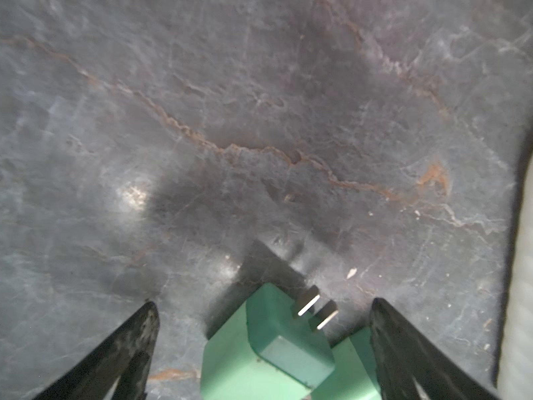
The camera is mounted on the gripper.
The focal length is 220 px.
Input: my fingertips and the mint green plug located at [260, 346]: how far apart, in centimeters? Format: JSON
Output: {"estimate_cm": 0.9}
